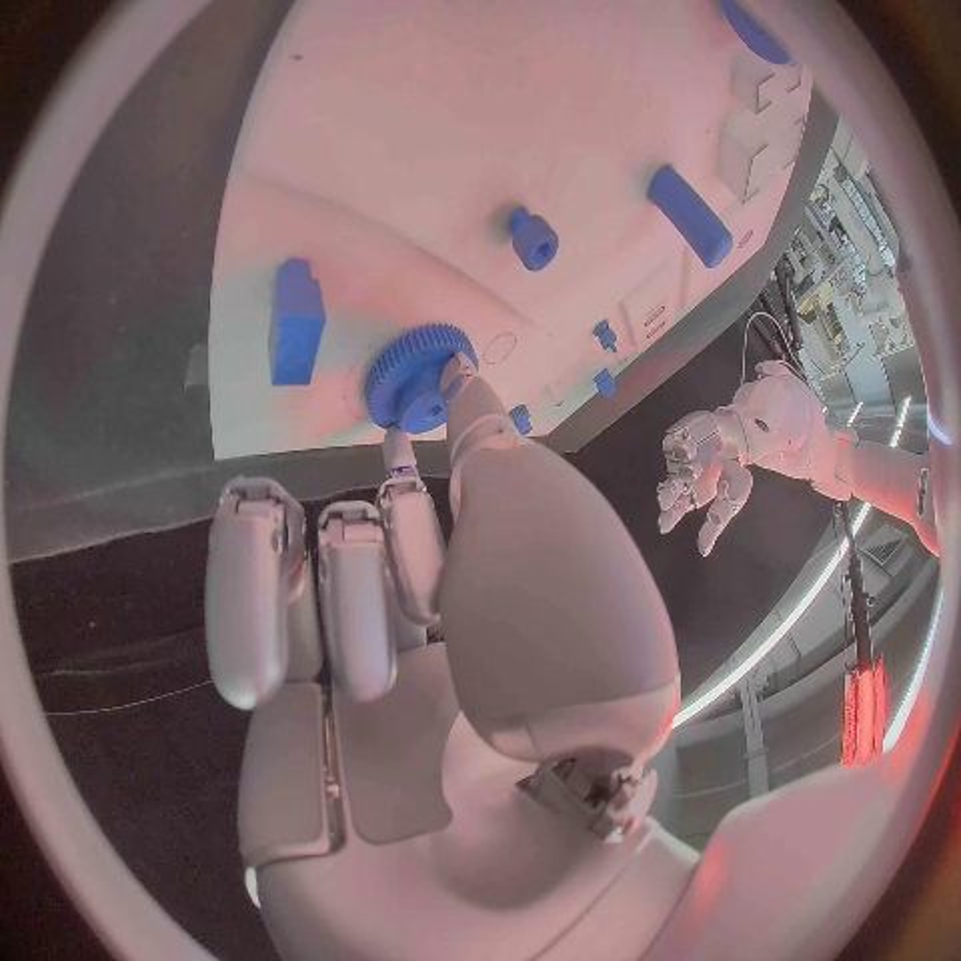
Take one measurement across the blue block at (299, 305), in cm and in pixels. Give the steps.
Actual span ≈ 3.0 cm
Edges: (292, 384), (303, 261)
Span in pixels = √((303 − 292)² + (384 − 261)²) = 123 px
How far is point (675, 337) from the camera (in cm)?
31.4
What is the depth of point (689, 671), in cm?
88.1
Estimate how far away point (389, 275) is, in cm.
8.3
